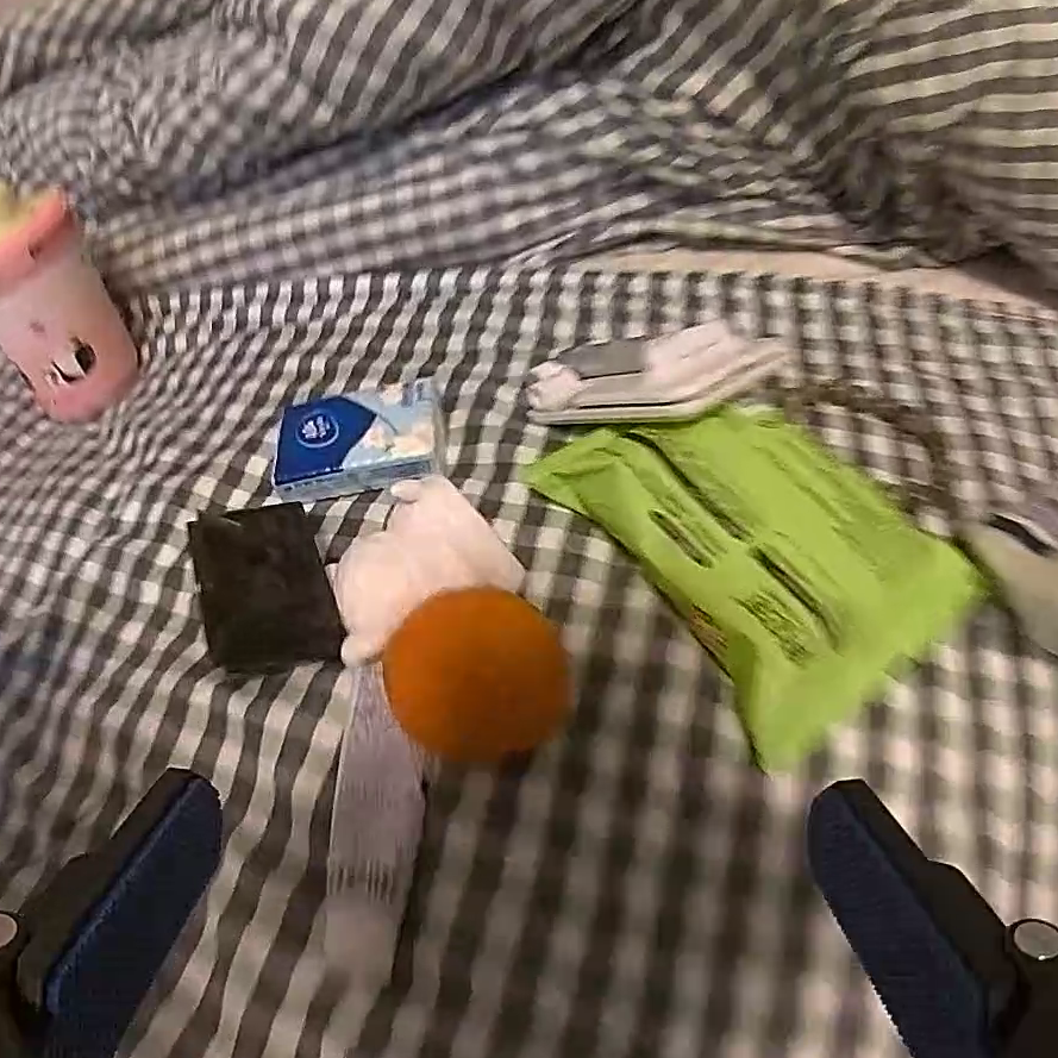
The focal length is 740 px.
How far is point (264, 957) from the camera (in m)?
0.193
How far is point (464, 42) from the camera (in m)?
0.309
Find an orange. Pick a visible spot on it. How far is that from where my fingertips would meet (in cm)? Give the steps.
Where the fingertips would meet: pixel (525, 771), depth ≈ 12.9 cm
Orange: pixel (477, 674), depth ≈ 20.6 cm
Ahead = object depth − fingertip depth = 20.6 − 12.9 = 7.7 cm
Right of the fingertips ≈ -1.3 cm
Down from the fingertips ≈ -0.7 cm
Total distance = √(ahead² + right² + down²) = √(7.7² + (-1.3)² + (-0.7)²) = 7.8 cm
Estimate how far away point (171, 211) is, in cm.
42.7
